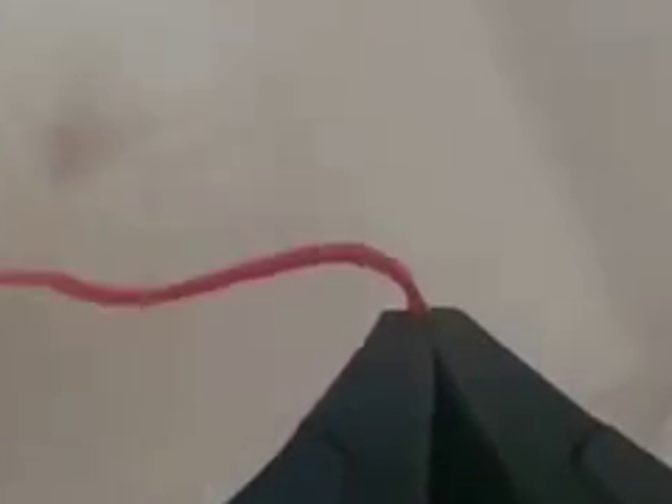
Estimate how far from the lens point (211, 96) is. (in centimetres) Roughly 18.9 centimetres.
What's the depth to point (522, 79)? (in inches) Its depth is about 8.2 inches.
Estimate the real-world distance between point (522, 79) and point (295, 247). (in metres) I'd say 0.066 metres.
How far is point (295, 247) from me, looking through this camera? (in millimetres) 196 millimetres, roughly.
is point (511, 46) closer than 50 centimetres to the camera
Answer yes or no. Yes
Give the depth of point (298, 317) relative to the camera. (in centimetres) 19.7 centimetres, roughly.
